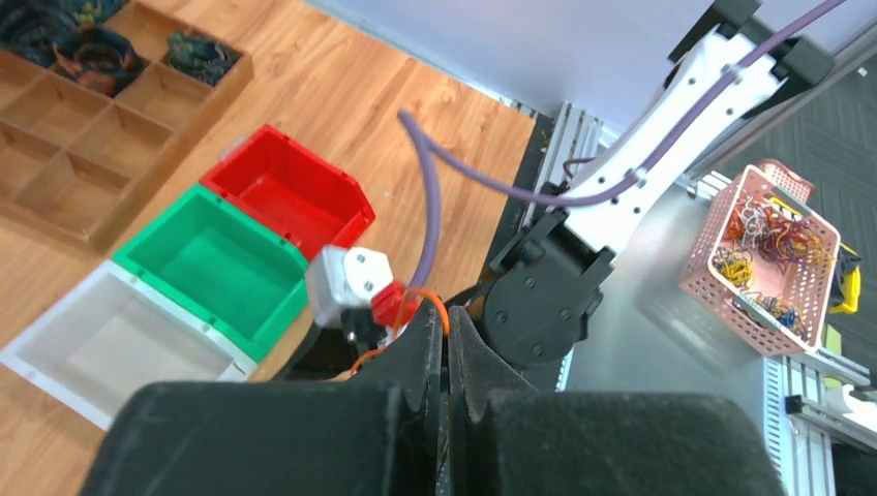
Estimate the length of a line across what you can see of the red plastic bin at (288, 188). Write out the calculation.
True size ≈ 18.4 cm
Edge pixels: (234, 150), (357, 238)
Apparent size = √((357 - 234)² + (238 - 150)²) = 151 px
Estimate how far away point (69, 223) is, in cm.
52.4
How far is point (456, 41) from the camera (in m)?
0.846
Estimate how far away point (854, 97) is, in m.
2.657
